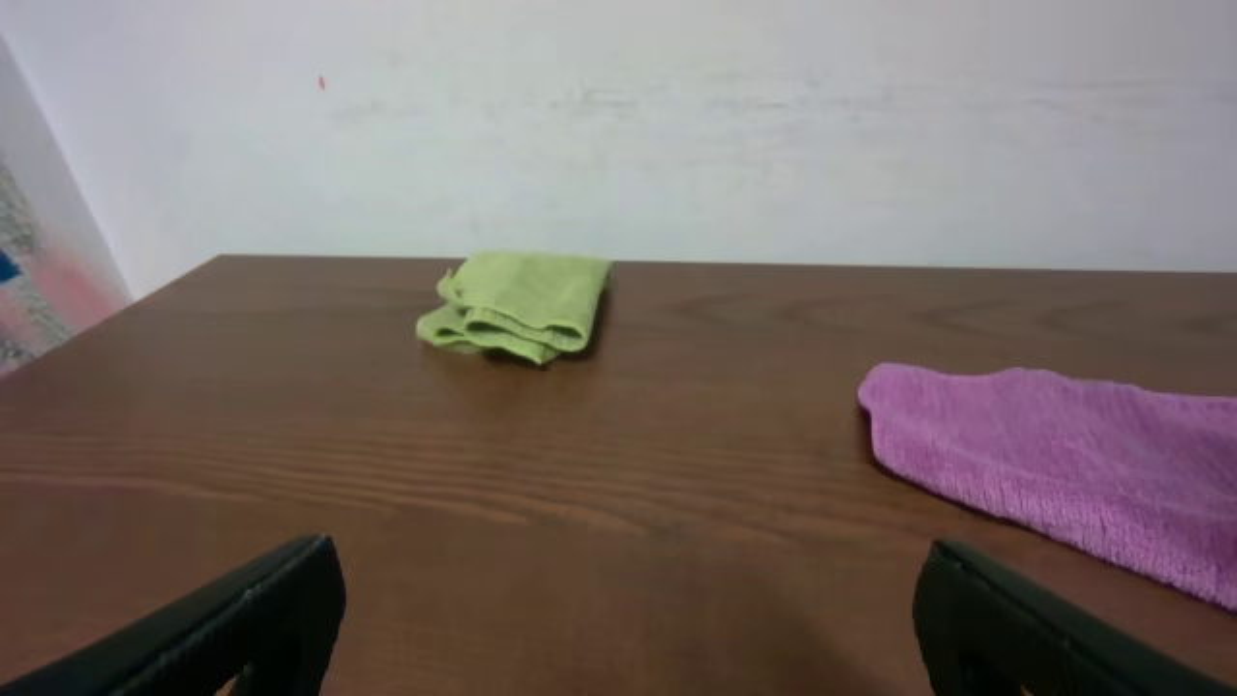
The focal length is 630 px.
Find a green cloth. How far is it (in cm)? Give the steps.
Pixel: (522, 298)
Opposite edges: (440, 292), (595, 314)
Apparent size = sqrt((595 - 440)^2 + (314 - 292)^2) = 157 px
Physical size ≈ 12.4 cm
Depth = focal length * physical size / apparent size = 630 * 12.4 / 157 = 49.8 cm
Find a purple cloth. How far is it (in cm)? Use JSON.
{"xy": [1096, 461], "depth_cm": 35.2}
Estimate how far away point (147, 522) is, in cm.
34.6
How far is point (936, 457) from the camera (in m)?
0.350
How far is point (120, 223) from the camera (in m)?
0.748
